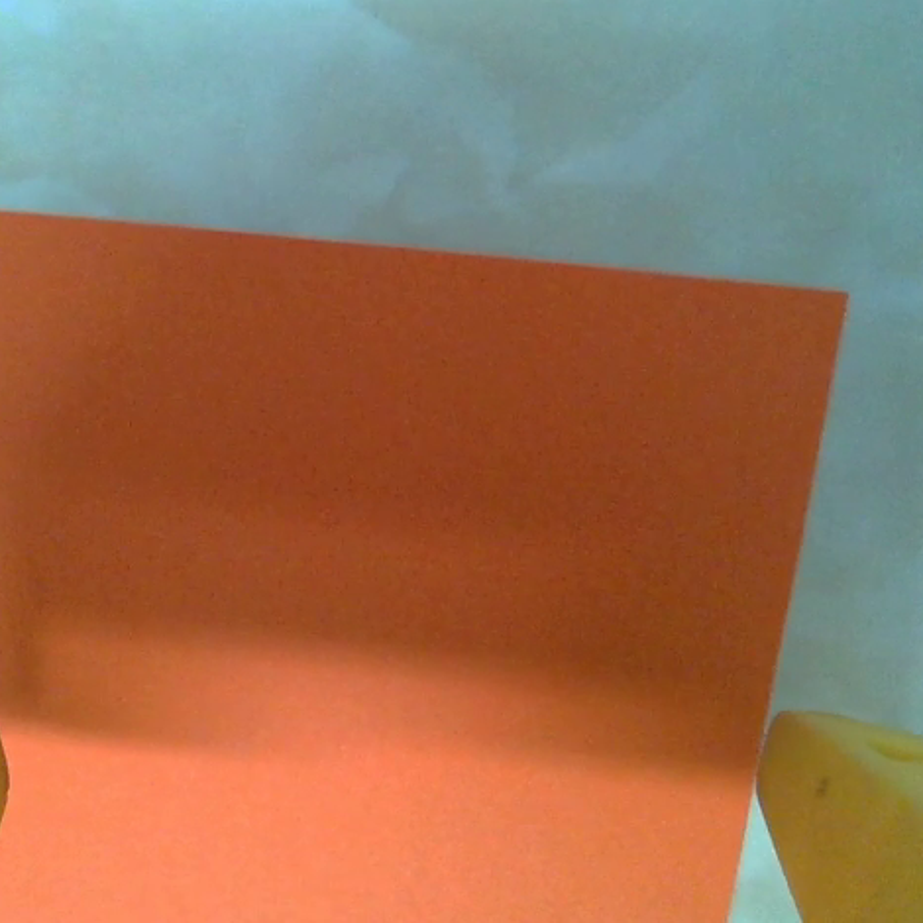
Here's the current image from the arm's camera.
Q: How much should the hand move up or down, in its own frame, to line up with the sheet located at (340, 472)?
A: up: 2.8 cm
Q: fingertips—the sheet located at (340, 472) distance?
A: 3.5 cm
